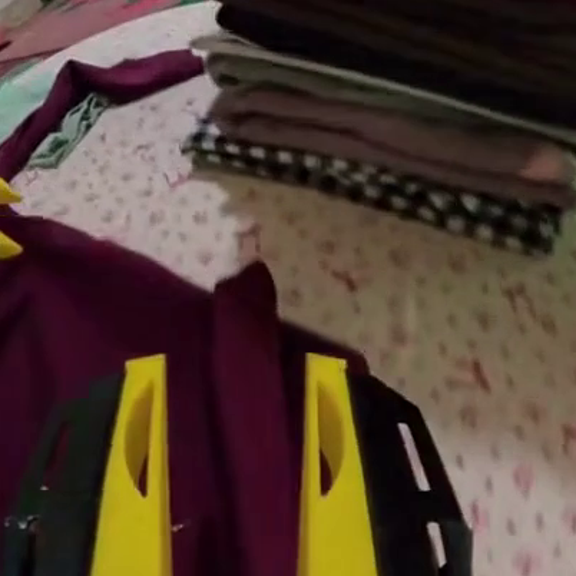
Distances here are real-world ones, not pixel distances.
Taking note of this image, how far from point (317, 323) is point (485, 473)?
15.5 centimetres

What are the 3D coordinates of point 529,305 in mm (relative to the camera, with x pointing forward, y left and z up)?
(289, -190, -7)

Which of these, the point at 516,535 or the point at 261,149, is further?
the point at 261,149

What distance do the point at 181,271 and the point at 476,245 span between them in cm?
24.9

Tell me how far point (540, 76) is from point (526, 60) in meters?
0.013

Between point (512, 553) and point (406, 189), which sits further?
point (406, 189)

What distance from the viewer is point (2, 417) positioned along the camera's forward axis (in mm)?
259

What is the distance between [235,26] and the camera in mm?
271

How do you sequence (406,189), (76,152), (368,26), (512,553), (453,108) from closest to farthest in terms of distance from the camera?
(512,553) < (368,26) < (453,108) < (406,189) < (76,152)

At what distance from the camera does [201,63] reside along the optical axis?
540mm

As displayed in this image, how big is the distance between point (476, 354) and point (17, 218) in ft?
1.490

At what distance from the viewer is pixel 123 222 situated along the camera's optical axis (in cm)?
37.8

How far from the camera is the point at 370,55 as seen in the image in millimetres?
260

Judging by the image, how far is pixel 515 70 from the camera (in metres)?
0.223

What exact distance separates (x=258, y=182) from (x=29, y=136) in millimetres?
345

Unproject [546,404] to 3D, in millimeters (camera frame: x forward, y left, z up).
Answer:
(244, -184, -72)

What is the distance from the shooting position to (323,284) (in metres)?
0.313

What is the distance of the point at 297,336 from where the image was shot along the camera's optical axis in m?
0.284

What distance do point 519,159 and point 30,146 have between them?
556 millimetres

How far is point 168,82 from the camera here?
1.743 feet

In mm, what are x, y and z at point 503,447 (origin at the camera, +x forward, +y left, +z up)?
(231, -145, -97)

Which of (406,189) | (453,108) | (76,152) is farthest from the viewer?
(76,152)
